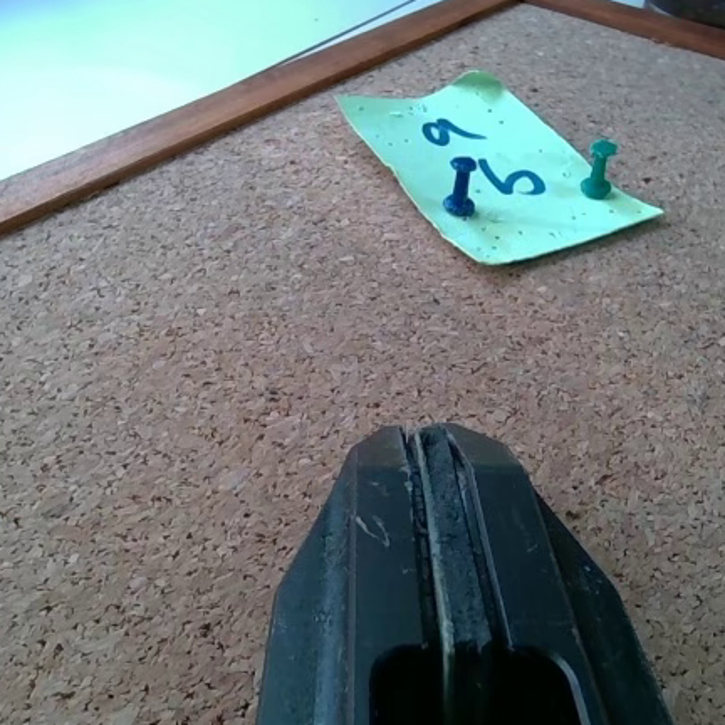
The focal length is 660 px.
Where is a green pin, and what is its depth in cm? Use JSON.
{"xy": [596, 185], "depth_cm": 16.2}
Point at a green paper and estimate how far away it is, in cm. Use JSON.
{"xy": [514, 225], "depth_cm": 15.6}
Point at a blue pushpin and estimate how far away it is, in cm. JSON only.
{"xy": [457, 205], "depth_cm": 15.8}
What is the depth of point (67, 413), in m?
0.118
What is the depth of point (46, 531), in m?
0.102
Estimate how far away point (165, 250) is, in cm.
14.9
